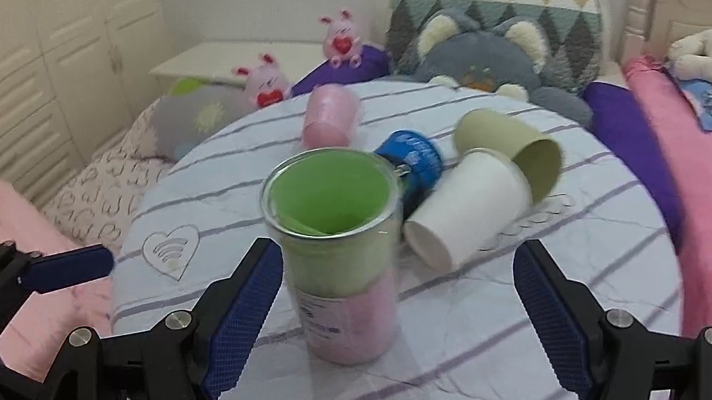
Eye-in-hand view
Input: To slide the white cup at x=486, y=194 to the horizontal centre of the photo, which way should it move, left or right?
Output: Left.
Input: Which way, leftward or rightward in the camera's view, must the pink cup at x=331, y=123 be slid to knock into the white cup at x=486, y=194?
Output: Rightward.
